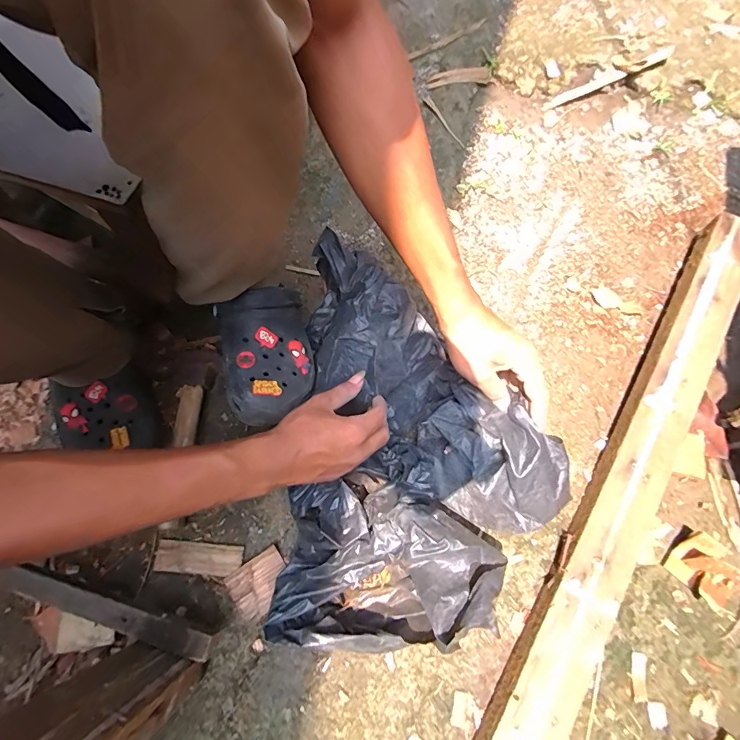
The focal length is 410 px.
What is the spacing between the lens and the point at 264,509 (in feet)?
1.659

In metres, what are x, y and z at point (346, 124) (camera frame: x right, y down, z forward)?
(-0.017, -0.182, 0.304)

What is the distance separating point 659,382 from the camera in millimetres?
518

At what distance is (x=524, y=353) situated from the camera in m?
0.386

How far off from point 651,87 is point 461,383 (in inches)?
28.92

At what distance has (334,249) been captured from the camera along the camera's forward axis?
1.647 feet

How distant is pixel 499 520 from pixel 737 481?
1.111 ft

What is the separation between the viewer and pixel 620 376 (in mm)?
586

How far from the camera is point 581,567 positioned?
1.453 feet

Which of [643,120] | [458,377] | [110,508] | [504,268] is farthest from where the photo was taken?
[643,120]

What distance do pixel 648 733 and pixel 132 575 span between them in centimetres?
59.2

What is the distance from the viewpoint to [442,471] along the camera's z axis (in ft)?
1.609

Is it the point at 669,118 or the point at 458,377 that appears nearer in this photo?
the point at 458,377

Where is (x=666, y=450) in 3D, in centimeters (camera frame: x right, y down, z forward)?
(35.3, 9.6, 48.9)

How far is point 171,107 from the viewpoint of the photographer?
0.196 metres

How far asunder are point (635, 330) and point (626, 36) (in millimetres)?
602

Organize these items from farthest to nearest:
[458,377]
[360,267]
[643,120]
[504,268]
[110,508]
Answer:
[643,120] → [504,268] → [360,267] → [458,377] → [110,508]

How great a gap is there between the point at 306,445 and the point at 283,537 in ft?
0.598

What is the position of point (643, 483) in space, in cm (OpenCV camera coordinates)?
(31.8, 13.1, 47.6)

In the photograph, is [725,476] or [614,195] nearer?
[725,476]

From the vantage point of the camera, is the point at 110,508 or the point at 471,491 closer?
the point at 110,508

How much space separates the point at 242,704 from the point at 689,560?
52.8 cm

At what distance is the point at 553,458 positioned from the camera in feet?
1.322
